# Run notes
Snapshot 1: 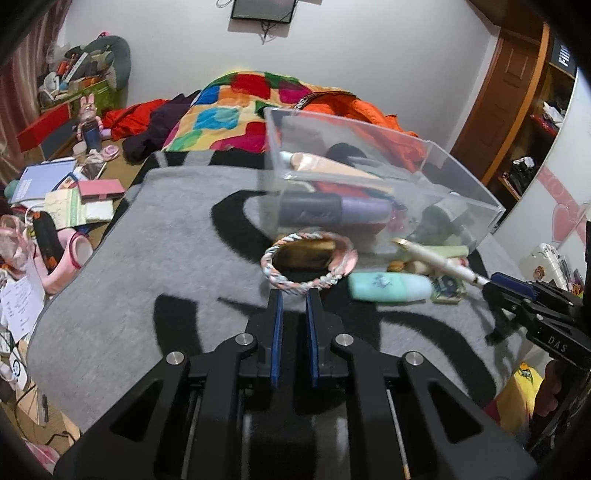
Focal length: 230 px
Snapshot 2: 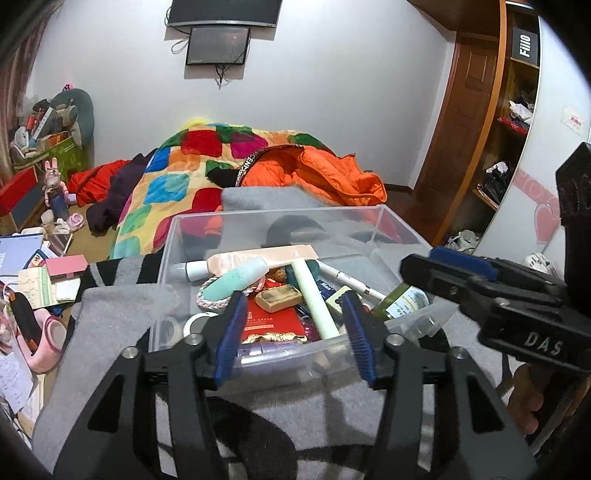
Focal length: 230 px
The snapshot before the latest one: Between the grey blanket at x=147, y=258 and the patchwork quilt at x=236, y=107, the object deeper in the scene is the patchwork quilt.
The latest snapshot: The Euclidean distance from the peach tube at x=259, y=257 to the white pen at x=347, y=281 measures 4.1 inches.
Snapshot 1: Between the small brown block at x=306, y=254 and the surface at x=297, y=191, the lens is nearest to the surface at x=297, y=191.
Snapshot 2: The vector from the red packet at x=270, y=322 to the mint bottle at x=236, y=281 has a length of 2.1 inches.
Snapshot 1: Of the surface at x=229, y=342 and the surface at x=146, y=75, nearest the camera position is the surface at x=229, y=342.
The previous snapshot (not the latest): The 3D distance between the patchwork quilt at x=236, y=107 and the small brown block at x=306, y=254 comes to 25.4 inches.
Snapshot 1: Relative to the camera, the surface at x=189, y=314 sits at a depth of 4.8 inches.
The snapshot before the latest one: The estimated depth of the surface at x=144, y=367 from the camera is 3.6 inches.
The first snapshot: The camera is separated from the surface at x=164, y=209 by 7.2 inches.
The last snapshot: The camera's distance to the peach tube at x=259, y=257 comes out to 8.7 inches.
